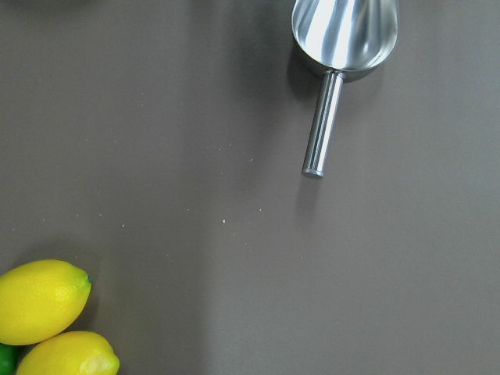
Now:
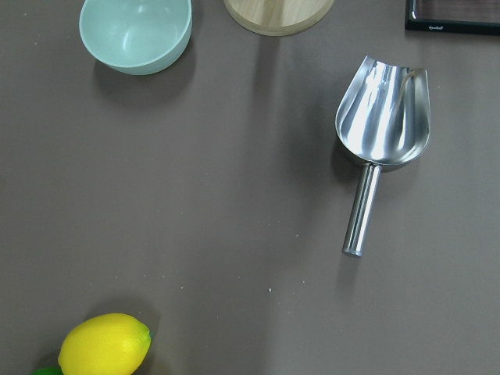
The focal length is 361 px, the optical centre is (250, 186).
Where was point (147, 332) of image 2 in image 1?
[85, 277]
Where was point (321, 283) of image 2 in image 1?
[279, 210]
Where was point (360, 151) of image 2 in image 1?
[320, 57]
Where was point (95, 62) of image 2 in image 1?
out of view
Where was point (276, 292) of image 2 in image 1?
[231, 223]
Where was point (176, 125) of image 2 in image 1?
[99, 33]
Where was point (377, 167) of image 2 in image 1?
[340, 75]
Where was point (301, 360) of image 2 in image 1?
[261, 291]
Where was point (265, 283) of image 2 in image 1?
[218, 214]
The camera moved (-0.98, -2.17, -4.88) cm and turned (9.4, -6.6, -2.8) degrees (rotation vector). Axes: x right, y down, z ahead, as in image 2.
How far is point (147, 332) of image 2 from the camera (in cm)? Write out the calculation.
Same point in image 1: (85, 277)
Lens distortion: small
With the camera's turn undone = (85, 277) rotated by (-9.4, 6.6, 2.8) degrees = (120, 330)
Parallax in x = 120 - 147 = -27 px
Pixels from centre = 120 - 250 = -130 px
Depth = (focal length * move right - pixels from centre * move ahead) / parallax = (361 * (-0.98) - (-130) * (-4.88)) / (-27) = (-353.78 - 634.4) / (-27) = -988.18 / (-27) = 36.6 cm
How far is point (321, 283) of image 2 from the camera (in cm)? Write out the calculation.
Same point in image 1: (279, 210)
Lens distortion: small
With the camera's turn undone = (279, 210) rotated by (-9.4, 6.6, 2.8) degrees = (320, 274)
Parallax in y = 274 - 283 = -9 px, too small to triangulate
Depth: about 38.8 cm
